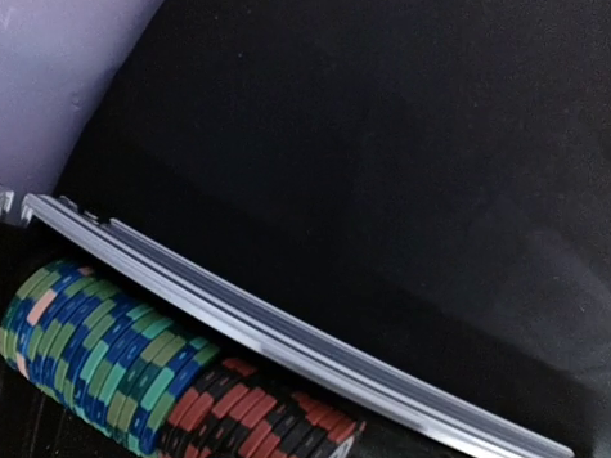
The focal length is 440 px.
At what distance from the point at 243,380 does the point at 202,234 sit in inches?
1.97

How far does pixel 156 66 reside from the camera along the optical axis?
0.434 ft

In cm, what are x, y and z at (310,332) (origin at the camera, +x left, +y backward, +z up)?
(-0.1, -12.3, -3.0)

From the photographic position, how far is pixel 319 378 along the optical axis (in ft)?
0.33

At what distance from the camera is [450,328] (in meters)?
0.13

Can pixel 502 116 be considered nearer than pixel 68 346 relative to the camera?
No

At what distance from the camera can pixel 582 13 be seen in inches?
4.52

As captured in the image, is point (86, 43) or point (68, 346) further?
point (86, 43)

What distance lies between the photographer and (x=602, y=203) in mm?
118

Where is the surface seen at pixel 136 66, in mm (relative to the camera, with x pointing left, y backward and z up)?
(57, -133, 55)

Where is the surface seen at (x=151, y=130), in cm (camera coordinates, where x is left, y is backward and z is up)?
(5.0, -13.4, 3.2)

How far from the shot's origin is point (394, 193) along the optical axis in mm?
126

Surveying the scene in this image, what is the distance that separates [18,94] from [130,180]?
0.165ft

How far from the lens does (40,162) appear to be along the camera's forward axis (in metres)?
0.15

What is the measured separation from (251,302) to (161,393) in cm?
3.7

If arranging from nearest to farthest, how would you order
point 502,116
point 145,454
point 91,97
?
point 145,454
point 502,116
point 91,97

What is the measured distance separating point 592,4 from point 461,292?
0.11 m

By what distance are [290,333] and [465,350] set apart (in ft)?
0.18

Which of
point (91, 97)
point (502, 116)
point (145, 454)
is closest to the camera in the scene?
point (145, 454)

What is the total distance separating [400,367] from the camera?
128 mm

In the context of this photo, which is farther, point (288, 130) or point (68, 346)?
point (288, 130)

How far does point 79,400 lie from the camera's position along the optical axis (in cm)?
9.5

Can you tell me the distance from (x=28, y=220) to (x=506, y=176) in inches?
5.43
